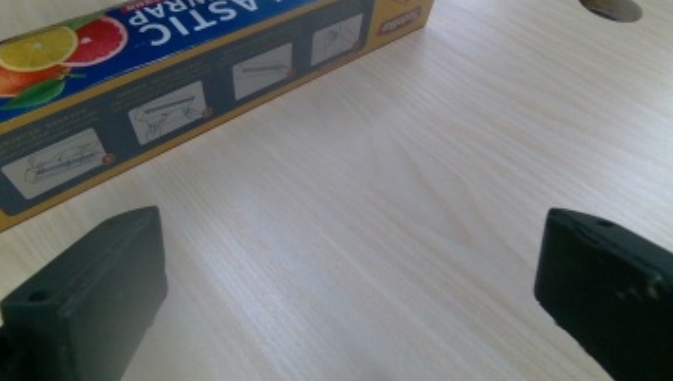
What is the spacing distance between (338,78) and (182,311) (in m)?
0.162

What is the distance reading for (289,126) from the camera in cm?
22.6

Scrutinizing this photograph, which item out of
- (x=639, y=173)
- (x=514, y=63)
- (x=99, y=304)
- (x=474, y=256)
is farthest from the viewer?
(x=514, y=63)

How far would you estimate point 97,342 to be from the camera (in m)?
0.064

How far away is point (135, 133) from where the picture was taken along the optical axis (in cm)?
18.5

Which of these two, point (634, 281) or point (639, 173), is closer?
point (634, 281)

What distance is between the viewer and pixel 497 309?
177mm

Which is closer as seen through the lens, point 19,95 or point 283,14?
point 19,95

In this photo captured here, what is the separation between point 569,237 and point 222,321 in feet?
0.413

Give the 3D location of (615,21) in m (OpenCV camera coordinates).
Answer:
(0.215, -0.130, 0.332)

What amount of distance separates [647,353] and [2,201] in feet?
0.688

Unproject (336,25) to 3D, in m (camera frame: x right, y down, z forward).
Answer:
(0.000, -0.092, 0.232)

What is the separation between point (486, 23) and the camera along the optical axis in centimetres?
30.9

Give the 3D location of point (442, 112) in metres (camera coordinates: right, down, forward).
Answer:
(0.062, -0.046, 0.247)

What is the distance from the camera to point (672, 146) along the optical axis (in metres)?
0.253

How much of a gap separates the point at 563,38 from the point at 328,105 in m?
0.193

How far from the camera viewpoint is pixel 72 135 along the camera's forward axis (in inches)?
6.42

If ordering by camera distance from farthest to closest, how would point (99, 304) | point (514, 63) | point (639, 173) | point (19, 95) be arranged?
point (514, 63), point (639, 173), point (19, 95), point (99, 304)

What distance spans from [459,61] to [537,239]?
135mm

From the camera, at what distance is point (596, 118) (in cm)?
26.0

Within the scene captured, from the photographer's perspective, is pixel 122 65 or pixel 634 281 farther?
pixel 122 65

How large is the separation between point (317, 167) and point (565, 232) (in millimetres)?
139

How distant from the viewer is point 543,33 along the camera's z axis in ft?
1.019
